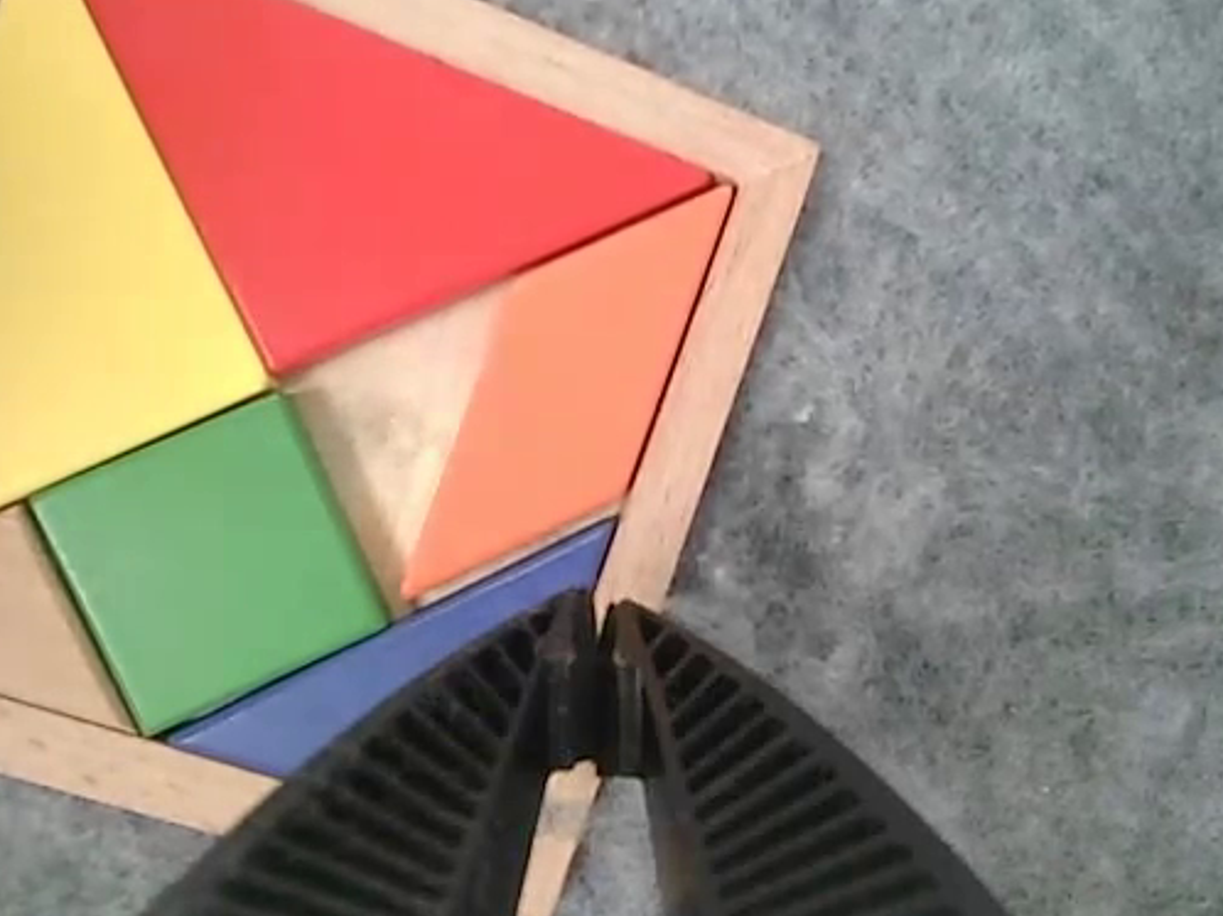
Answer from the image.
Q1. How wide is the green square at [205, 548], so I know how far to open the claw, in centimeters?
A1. 3.5 centimeters.

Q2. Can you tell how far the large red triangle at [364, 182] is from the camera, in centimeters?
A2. 15.3 centimeters.

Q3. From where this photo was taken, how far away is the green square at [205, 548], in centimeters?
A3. 15.0 centimeters.

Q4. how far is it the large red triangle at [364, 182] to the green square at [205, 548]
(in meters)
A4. 0.054 meters.

